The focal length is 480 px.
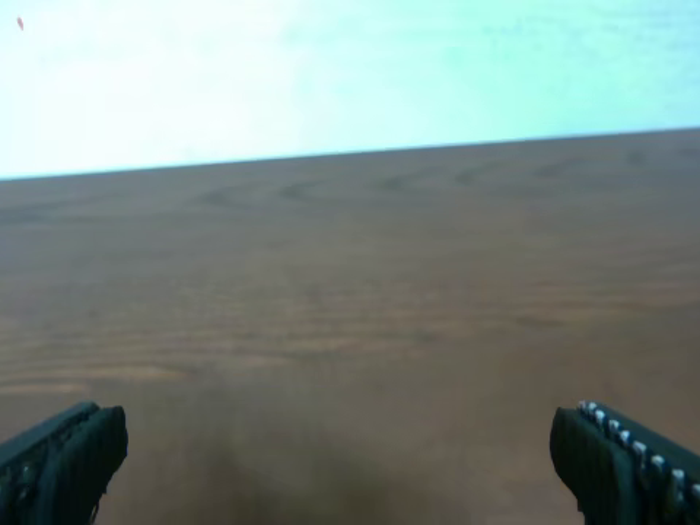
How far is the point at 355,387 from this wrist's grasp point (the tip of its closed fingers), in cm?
21.8

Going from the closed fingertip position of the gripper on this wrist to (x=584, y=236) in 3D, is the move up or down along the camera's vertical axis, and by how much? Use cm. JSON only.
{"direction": "up", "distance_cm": 5.8}

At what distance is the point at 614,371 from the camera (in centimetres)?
32.2

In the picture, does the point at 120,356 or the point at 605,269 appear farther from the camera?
the point at 605,269

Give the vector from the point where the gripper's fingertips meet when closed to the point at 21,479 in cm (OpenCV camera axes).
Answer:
(-4.6, -0.2, -2.6)

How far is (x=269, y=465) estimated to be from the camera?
262 millimetres

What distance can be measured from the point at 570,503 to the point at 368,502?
0.348ft

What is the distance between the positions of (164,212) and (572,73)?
0.538m

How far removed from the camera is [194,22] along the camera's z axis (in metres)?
0.500

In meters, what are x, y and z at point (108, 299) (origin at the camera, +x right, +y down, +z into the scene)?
(-0.194, 0.030, 0.375)

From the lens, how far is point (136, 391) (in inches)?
11.86

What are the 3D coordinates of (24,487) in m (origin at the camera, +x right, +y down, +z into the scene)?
(-0.049, 0.034, 0.069)

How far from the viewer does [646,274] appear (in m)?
0.410

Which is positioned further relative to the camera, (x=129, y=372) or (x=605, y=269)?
(x=605, y=269)

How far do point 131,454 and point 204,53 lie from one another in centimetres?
42.4

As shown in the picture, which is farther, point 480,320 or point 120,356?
point 480,320

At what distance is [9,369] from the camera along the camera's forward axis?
314mm

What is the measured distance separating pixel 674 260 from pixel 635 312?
0.329ft

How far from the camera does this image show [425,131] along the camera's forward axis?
24.53 inches

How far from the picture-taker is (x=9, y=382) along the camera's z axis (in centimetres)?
30.5

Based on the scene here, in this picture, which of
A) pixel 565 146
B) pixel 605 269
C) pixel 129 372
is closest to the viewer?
pixel 129 372

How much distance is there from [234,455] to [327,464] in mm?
53

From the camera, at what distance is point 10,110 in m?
0.507

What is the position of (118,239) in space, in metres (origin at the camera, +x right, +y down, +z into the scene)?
(-0.220, -0.022, 0.446)

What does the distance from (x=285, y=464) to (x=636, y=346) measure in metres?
0.260

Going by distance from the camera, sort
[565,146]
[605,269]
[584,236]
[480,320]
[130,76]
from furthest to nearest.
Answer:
1. [565,146]
2. [130,76]
3. [584,236]
4. [605,269]
5. [480,320]

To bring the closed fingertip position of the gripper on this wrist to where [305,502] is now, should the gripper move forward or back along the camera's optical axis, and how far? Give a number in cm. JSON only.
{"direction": "forward", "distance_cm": 15.0}
